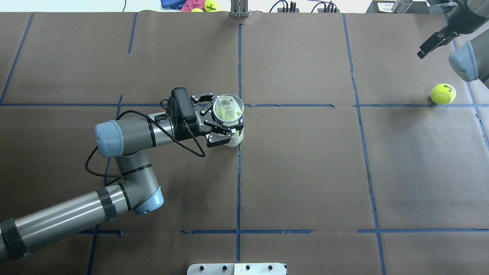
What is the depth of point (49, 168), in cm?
81.9
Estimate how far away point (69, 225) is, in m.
0.552
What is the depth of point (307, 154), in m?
0.838
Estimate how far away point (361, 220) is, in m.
0.768
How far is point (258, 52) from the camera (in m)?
0.977
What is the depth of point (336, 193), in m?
0.797
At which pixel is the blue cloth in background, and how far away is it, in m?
(165, 4), 1.176 m
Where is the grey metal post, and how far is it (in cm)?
(239, 8), 99.0 cm
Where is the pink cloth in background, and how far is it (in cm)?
(190, 5), 115.9 cm
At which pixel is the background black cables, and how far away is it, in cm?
(331, 7), 112.7 cm
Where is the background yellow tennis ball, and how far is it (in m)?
(209, 5), 1.123 m
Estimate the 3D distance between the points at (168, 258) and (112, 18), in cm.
89.5
